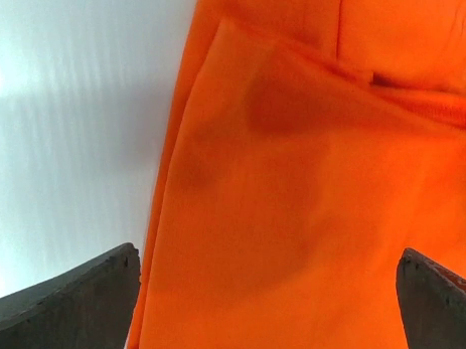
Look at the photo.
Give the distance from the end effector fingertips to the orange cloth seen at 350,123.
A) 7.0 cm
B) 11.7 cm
B)
